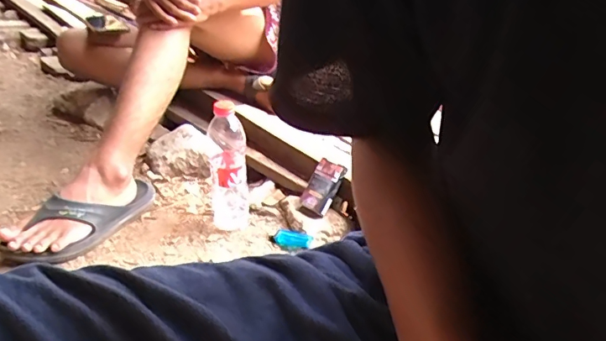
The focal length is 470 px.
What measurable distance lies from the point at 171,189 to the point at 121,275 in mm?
611

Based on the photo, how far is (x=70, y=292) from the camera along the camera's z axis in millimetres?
304

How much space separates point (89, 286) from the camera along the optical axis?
31.6 centimetres

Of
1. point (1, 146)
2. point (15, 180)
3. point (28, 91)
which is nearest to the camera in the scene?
point (15, 180)

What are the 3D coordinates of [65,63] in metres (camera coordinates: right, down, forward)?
(-0.577, -0.260, 1.155)

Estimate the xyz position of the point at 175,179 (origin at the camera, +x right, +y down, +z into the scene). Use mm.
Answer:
(-257, 18, 953)

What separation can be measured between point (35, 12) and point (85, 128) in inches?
35.29

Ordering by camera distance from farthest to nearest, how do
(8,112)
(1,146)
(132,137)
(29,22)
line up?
(29,22)
(8,112)
(1,146)
(132,137)

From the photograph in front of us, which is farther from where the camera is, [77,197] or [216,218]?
[216,218]

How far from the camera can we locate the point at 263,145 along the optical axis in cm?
96.3

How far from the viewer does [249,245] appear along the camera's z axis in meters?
0.812

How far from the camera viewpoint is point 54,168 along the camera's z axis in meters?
0.964

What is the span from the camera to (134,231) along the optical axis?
0.833 meters

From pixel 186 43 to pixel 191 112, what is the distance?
19.3 cm

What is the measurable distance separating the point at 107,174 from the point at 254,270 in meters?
0.519

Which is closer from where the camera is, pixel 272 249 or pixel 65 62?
pixel 272 249

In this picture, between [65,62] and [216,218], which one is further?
[65,62]

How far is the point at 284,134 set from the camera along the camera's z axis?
109.2cm

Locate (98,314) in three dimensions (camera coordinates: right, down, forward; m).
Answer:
(-0.127, 0.089, 0.295)

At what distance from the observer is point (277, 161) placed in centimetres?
97.0

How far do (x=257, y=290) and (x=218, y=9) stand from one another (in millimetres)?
743

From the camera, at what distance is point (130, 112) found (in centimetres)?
79.9

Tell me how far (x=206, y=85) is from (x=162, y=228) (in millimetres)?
354
